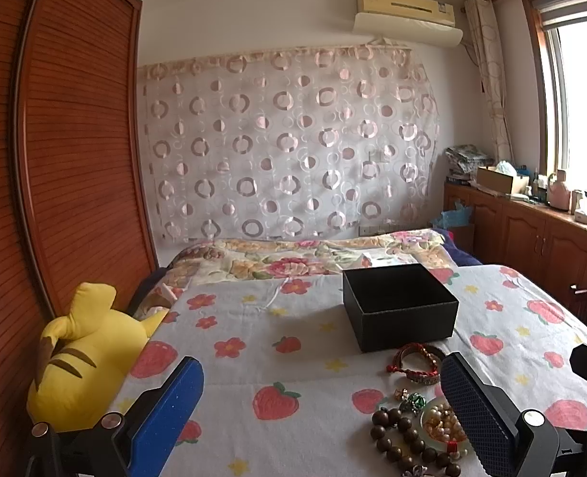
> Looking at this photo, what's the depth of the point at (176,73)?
1.9 m from the camera.
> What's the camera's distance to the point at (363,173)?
About 2.2 m from the camera.
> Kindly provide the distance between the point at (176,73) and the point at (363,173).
The distance is about 1.7 m.
